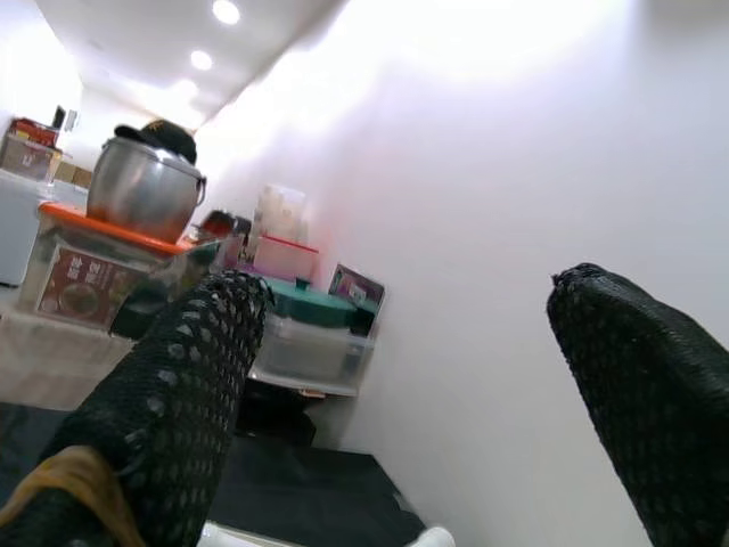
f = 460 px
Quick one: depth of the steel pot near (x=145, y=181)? 113.0 cm.
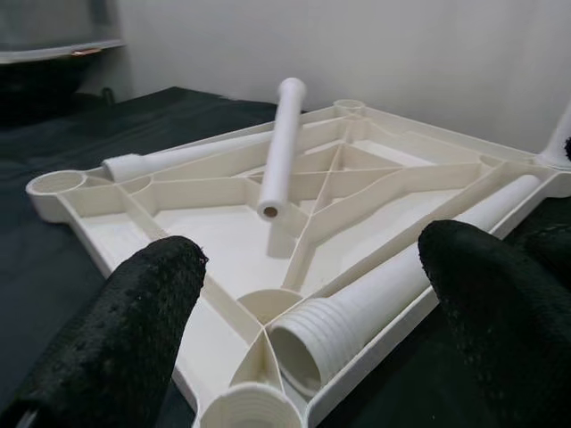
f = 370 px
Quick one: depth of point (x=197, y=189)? 37.3 cm.
